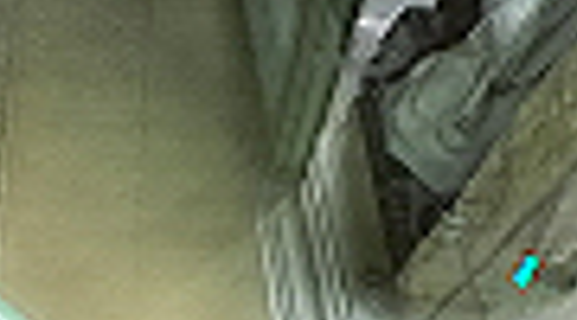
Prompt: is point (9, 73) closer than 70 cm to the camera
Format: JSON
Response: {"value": false}

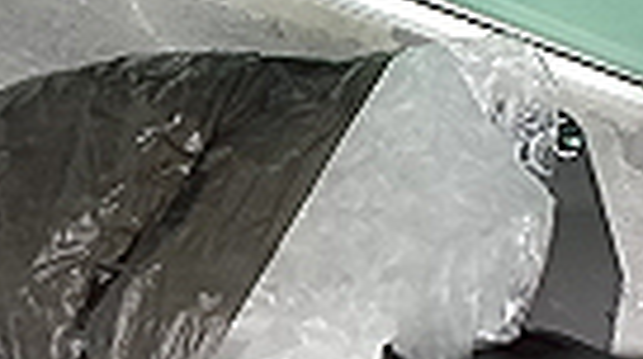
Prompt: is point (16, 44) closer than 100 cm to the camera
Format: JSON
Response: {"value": true}

